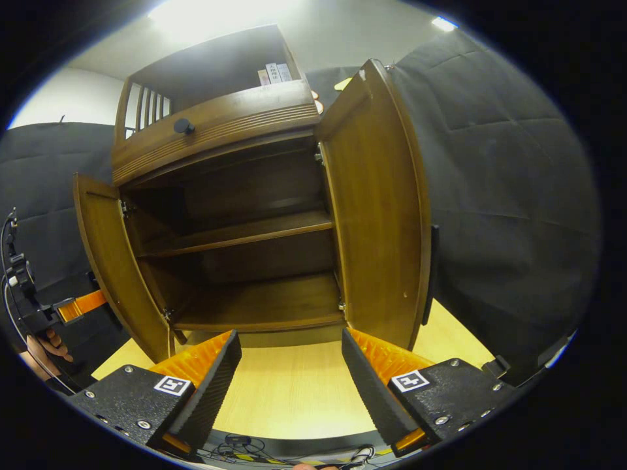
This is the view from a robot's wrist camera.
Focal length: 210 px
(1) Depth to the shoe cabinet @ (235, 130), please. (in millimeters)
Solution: The depth is 336 millimeters.
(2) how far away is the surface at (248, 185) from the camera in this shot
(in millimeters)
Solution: It's about 668 millimeters away.
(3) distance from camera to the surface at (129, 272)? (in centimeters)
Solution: Maybe 37.1 centimeters.
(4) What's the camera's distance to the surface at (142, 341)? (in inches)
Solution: About 13.1 inches.
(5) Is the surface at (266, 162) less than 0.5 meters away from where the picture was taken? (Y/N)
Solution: N
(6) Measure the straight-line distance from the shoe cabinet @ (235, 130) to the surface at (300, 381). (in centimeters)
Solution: Around 61.2 centimeters, point to point.
